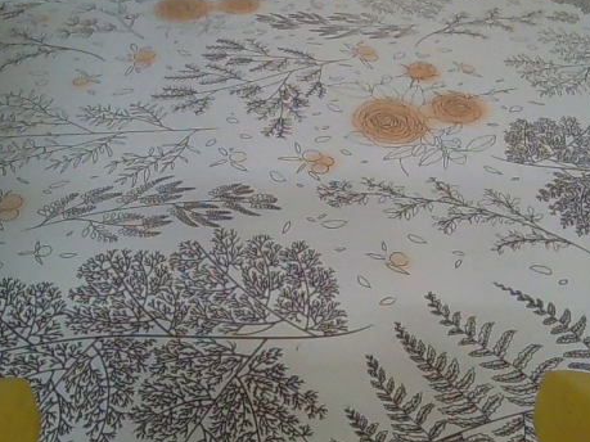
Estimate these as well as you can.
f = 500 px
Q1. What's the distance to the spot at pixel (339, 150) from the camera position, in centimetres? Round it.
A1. 26cm

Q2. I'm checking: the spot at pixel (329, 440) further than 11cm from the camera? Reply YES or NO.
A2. YES

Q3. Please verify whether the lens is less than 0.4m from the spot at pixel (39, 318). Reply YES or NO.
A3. YES

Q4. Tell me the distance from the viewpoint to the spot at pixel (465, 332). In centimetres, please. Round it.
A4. 19cm

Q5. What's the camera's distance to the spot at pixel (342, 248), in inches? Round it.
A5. 8in

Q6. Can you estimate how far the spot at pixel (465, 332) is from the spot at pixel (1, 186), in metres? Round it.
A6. 0.21m

